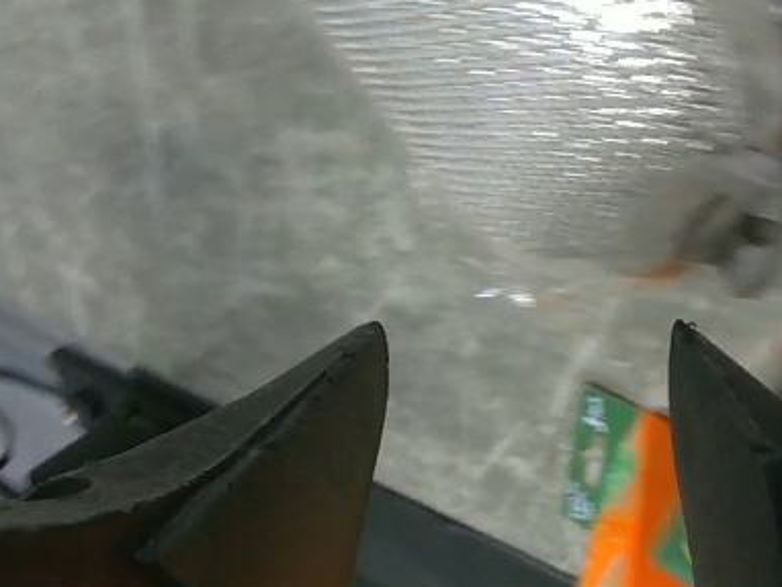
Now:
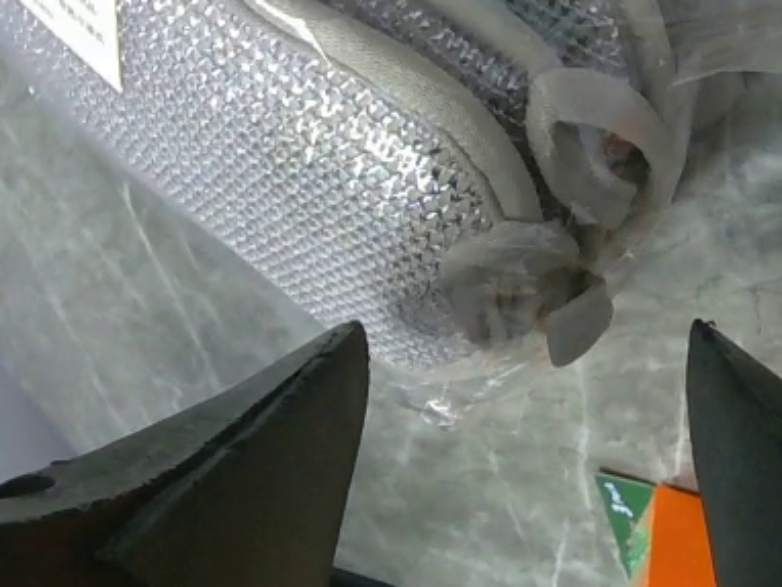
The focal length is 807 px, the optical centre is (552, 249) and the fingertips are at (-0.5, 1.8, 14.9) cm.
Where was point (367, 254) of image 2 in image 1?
[553, 139]
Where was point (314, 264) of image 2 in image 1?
[465, 125]
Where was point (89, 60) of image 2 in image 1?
out of view
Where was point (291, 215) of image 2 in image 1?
[471, 71]
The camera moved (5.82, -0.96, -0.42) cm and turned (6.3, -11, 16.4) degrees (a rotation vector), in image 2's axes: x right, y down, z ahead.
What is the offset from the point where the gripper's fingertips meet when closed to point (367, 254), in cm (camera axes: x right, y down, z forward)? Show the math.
Match in image 1: (553, 139)
Lens distortion: small
Without the rotation = (553, 139) rotated by (-6.3, 11, -16.4) degrees = (688, 208)
Disparity in x = 688 - 367 = 321 px
Pixels from centre = 688 - 552 = 136 px
Depth = (focal length × move right - pixels from centre × move ahead) / disparity = (807 × 5.82 - 136 × (-0.42)) / 321 = (4696.74 - (-57.12)) / 321 = 4753.86 / 321 = 14.8 cm
Right of the camera = (x - centre x) × depth / focal length = (367 - 552) × 14.8 / 807 = -3.4 cm
Down from the camera = (y - centre y) × depth / focal length = (254 - 249) × 14.8 / 807 = 0.1 cm
From the fingertips = (right, down, depth) - fingertips = (-3.4, 0.1, 14.8) - (-0.5, 1.8, 14.9) = (-2.9, -1.7, -0.1) cm
Between the fingers? maybe
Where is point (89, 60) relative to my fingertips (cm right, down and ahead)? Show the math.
Match in image 1: out of view, so can't triangulate
Depth ≈ 15.2 cm
Right of the camera = (x - centre x) × depth / focal length = (89 - 552) × 15.2 / 807 = -8.7 cm
Down from the camera = (y - centre y) × depth / focal length = (60 - 249) × 15.2 / 807 = -3.6 cm
From the fingertips = (right, down, depth) - fingertips = (-8.7, -3.6, 15.2) - (-0.5, 1.8, 14.9) = (-8.2, -5.4, 0.3) cm
Between the fingers? no
